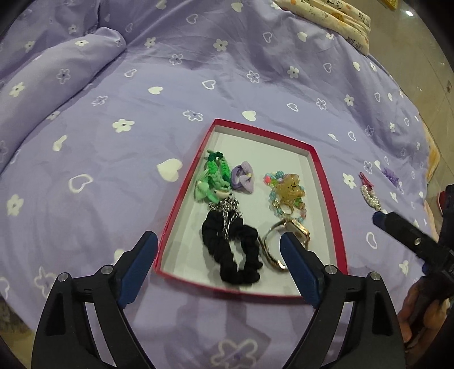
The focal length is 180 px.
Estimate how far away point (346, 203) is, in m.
0.272
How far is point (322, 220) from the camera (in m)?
0.229
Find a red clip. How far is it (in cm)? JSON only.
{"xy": [365, 181], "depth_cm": 31.4}
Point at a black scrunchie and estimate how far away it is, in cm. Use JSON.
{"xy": [213, 238], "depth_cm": 17.2}
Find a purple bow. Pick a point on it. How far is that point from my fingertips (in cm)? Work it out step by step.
Where the fingertips would meet: at (218, 232), depth: about 13.1 cm
Purple bow: at (241, 176), depth: about 24.3 cm
Forward = object depth - fingertip depth = 24.3 - 13.1 = 11.2 cm
Right of the fingertips: about 3.2 cm
Down from the fingertips: about -5.0 cm
Total distance = sqrt(forward^2 + right^2 + down^2) = sqrt(11.2^2 + 3.2^2 + (-5.0)^2) = 12.7 cm
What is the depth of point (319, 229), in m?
0.219
